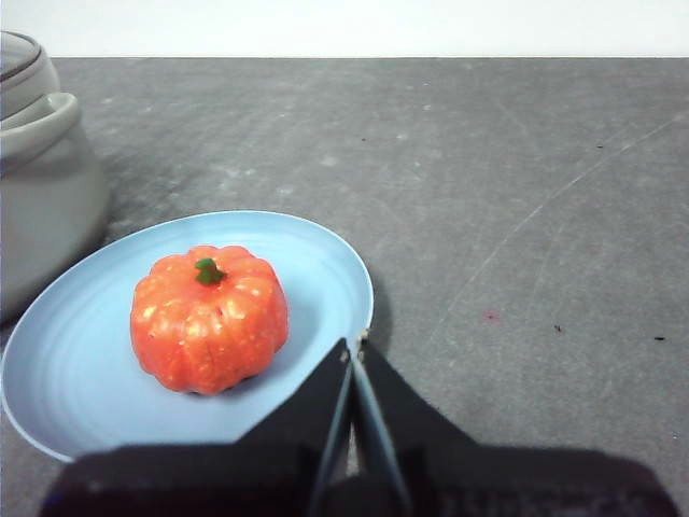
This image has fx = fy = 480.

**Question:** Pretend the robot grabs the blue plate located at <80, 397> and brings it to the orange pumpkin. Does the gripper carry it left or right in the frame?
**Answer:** right

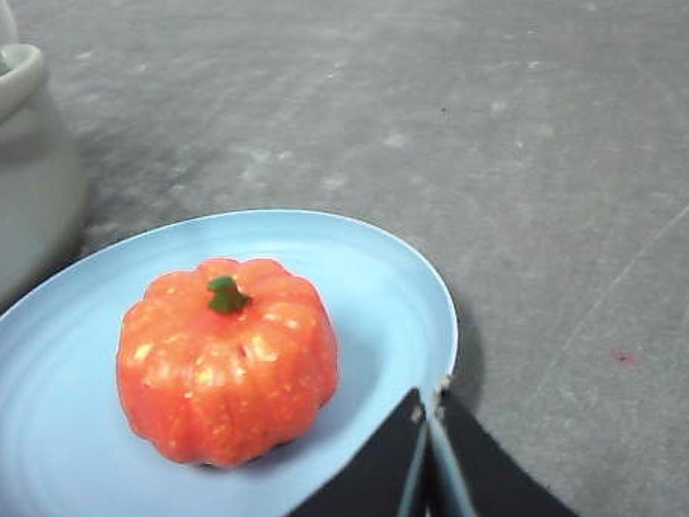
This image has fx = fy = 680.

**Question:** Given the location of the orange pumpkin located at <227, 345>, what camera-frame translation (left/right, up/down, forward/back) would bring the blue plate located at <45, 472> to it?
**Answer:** 7.5cm to the right, 5.0cm up and 2.6cm back

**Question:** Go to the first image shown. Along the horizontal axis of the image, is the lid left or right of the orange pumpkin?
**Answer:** left

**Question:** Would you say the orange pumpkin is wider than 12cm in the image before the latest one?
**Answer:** no

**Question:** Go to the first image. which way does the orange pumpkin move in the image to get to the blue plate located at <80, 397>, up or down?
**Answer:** down

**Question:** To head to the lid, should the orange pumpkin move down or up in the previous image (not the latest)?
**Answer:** up

